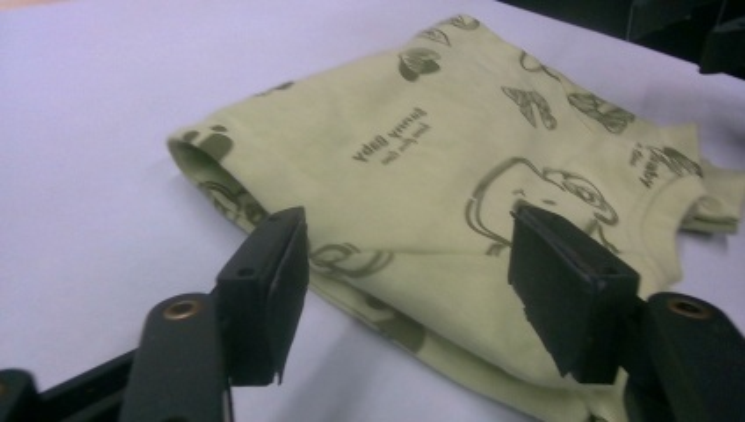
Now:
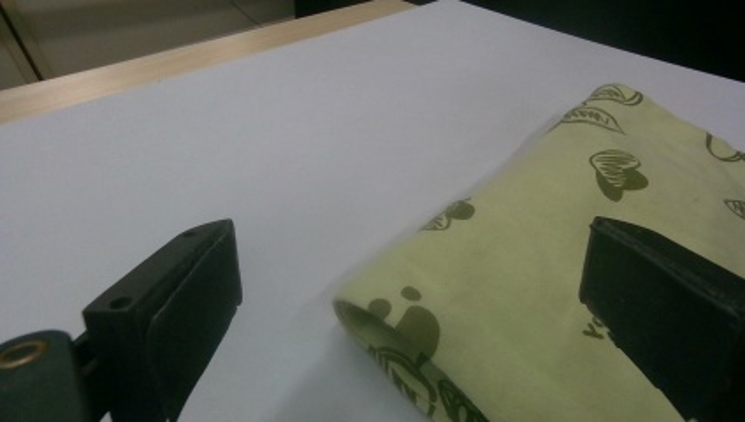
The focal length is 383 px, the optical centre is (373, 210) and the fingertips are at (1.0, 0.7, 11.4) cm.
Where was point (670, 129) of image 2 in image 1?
[494, 47]
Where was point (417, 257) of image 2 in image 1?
[234, 110]
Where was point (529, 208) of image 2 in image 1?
[338, 83]
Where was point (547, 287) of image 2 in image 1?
[332, 129]
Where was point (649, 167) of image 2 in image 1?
[450, 63]
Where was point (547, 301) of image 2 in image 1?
[330, 138]
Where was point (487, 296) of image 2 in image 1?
[282, 133]
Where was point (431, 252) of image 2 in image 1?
[247, 108]
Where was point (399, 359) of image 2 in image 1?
[219, 188]
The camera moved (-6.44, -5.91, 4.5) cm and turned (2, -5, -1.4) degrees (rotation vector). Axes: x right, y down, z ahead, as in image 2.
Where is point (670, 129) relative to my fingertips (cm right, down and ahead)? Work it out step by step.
In image 1: (494, 47)
Lens distortion: small
Without the rotation = (494, 47) rotated by (-2, 5, 1.4) degrees = (534, 61)
Disparity in x = 534 − 670 = -136 px
Pixels from centre = 534 − 373 = 161 px
Depth = (focal length × move right − pixels from centre × move ahead) ÷ disparity = (383 × (-6.44) − 161 × 4.5) ÷ (-136) = (-2466.52 − 724.5) ÷ (-136) = -3191.02 ÷ (-136) = 23.5 cm
Right of the camera ≈ 18.5 cm
Down from the camera ≈ -5.0 cm
From the fingertips = (right, down, depth) − fingertips = (18.5, -5.0, 23.5) − (1.0, 0.7, 11.4) = (17.5, -5.7, 12.1) cm
Between the fingers? no
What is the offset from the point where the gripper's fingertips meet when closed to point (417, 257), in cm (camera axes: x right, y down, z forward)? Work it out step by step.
In image 1: (234, 110)
Lens distortion: small
Without the rotation = (234, 110) rotated by (-2, 5, 1.4) degrees = (274, 124)
Disparity in x = 274 − 417 = -143 px
Pixels from centre = 274 − 373 = -99 px
Depth = (focal length × move right − pixels from centre × move ahead) ÷ disparity = (383 × (-6.44) − (-99) × 4.5) ÷ (-143) = (-2466.52 − (-445.5)) ÷ (-143) = -2021.02 ÷ (-143) = 14.1 cm
Right of the camera = (x − centre x) × depth ÷ focal length = (417 − 373) × 14.1 ÷ 383 = 1.6 cm
Down from the camera = (y − centre y) × depth ÷ focal length = (257 − 210) × 14.1 ÷ 383 = 1.7 cm
From the fingertips = (right, down, depth) − fingertips = (1.6, 1.7, 14.1) − (1.0, 0.7, 11.4) = (0.6, 1.0, 2.7) cm
Between the fingers? no
